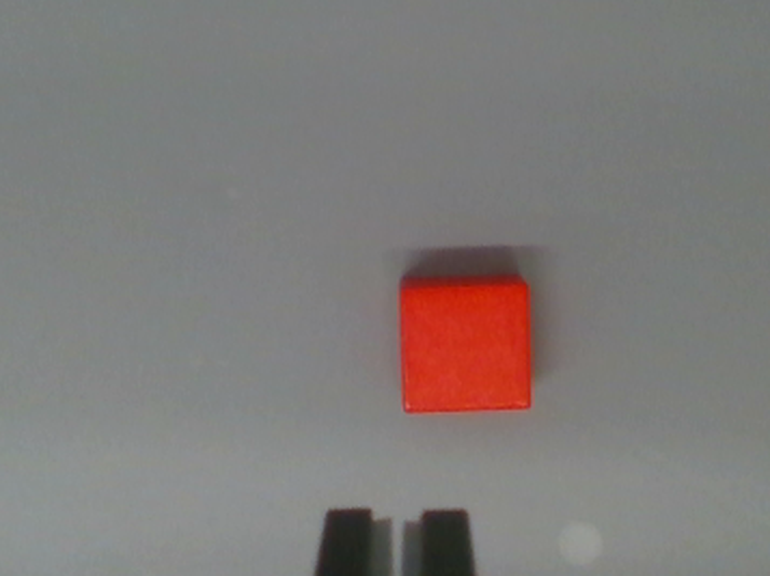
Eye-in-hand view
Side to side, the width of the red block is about 4 cm.
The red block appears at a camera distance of 45 cm.
